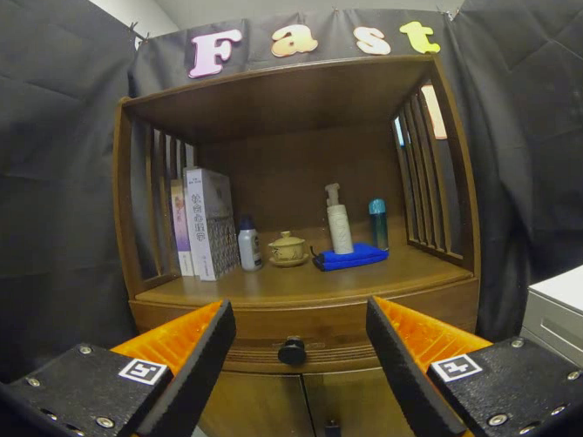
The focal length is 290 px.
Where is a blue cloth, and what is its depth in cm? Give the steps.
Pixel: (352, 258)
Edge pixels: (315, 263), (385, 249)
Apparent size = sqrt((385 - 315)^2 + (263 - 249)^2) = 71 px
True size ≈ 14.1 cm
Depth = focal length * true size / apparent size = 290 * 14.1 / 71 = 57.6 cm
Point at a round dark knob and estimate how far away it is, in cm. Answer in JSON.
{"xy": [292, 352], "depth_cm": 30.5}
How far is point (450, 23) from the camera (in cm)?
123.2
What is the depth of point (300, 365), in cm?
32.0
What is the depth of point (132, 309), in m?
0.36
